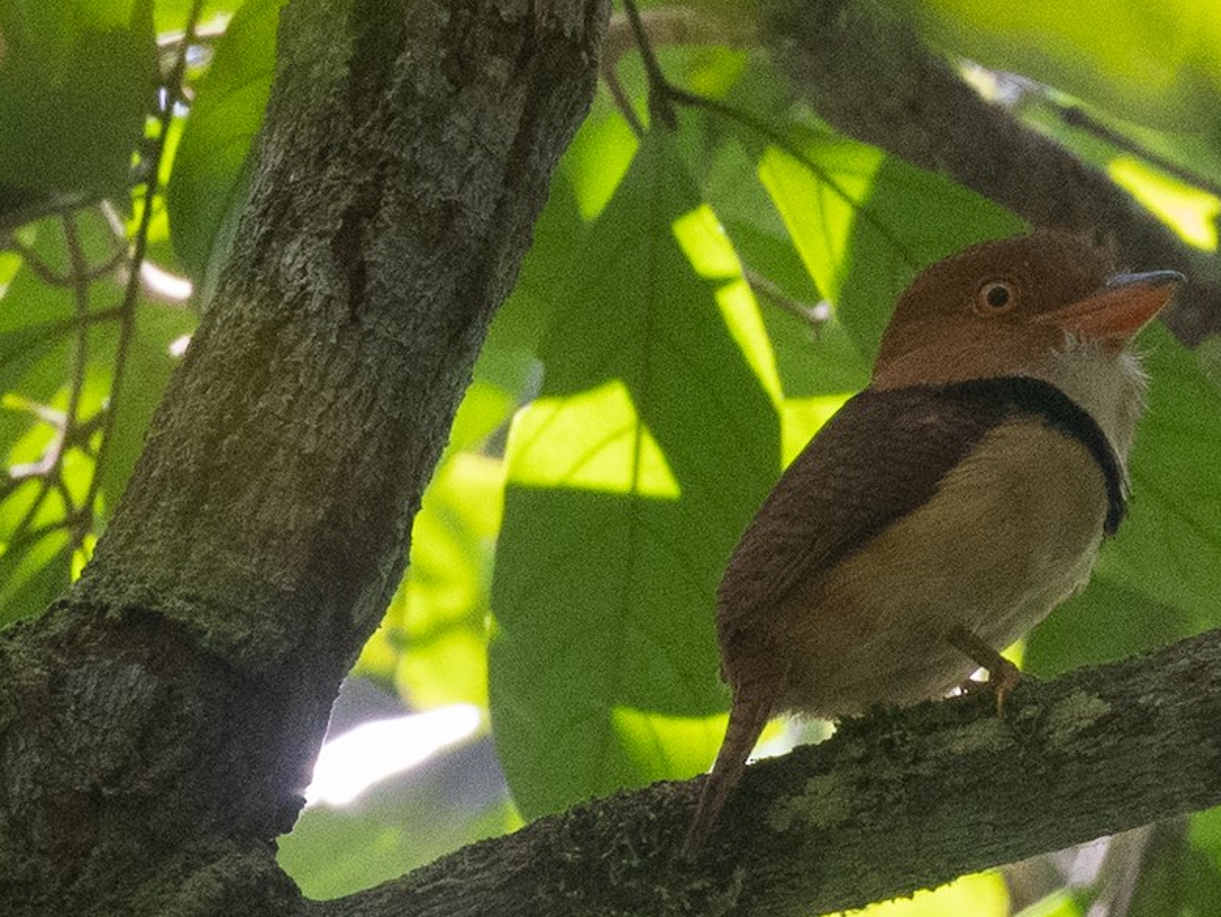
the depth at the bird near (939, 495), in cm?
I'd estimate 67.1 cm.
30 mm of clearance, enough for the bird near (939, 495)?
no
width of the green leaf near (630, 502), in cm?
Maybe 5.8 cm.
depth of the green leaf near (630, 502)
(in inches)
28.8 in from the camera.
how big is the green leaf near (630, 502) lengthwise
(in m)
Around 0.162 m, longest side.
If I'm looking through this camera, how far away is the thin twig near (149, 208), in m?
Maybe 0.669 m.
